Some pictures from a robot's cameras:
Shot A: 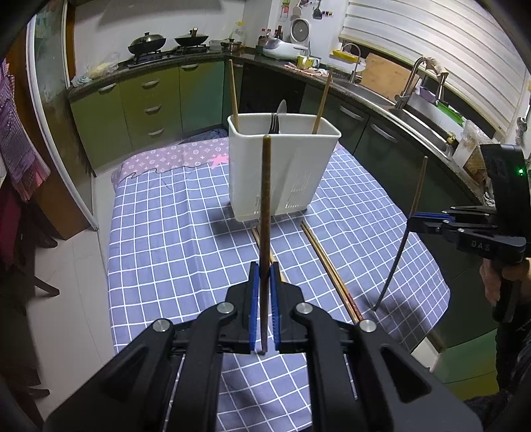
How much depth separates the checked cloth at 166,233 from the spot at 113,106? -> 70.8 centimeters
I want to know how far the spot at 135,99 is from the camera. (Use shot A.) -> 108.2 centimeters
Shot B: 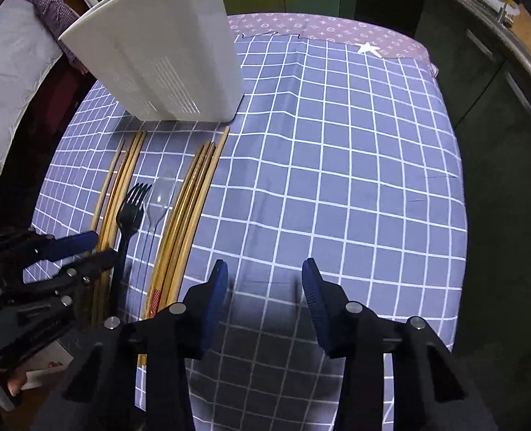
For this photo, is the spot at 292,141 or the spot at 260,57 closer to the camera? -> The spot at 292,141
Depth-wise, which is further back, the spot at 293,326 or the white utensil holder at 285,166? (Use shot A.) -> The white utensil holder at 285,166
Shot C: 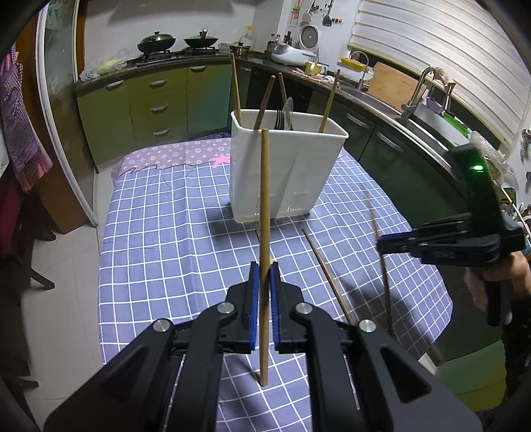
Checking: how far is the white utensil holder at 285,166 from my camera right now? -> 24.6 centimeters
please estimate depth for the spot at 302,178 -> 27.1 centimeters
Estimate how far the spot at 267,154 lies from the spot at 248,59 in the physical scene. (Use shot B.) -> 15.2 centimeters
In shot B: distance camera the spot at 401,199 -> 16.6 centimeters
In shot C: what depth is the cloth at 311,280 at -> 27.1 centimeters
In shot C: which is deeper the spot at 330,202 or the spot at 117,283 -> The spot at 330,202
